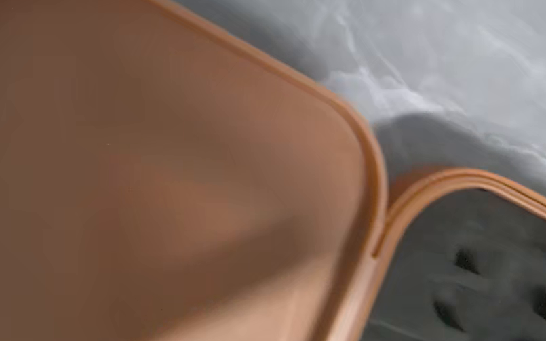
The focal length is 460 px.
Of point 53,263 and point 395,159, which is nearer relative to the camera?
point 53,263

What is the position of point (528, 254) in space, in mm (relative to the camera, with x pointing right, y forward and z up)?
(79, 133, -25)

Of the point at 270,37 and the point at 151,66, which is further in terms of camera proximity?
the point at 270,37

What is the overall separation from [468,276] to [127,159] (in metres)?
0.100

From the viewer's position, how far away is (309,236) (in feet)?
0.397

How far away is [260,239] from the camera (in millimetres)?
119

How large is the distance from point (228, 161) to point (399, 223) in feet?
0.159

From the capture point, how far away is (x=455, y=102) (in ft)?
0.455

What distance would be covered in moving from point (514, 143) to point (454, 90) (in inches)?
1.11

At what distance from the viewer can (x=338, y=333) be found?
0.122m

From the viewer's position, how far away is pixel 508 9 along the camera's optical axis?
5.41 inches

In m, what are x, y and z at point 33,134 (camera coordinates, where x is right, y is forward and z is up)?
(-0.052, 0.110, 0.008)

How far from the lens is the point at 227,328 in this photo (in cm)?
12.1

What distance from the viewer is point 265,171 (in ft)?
0.383

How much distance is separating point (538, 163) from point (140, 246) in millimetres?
127

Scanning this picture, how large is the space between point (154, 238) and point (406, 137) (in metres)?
0.077

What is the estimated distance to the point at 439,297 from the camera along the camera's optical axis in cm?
13.2

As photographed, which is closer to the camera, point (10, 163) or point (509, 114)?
point (10, 163)

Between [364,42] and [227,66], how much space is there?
1.81 inches

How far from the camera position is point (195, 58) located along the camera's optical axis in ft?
0.359

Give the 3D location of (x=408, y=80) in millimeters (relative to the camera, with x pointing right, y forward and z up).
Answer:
(42, 136, 26)
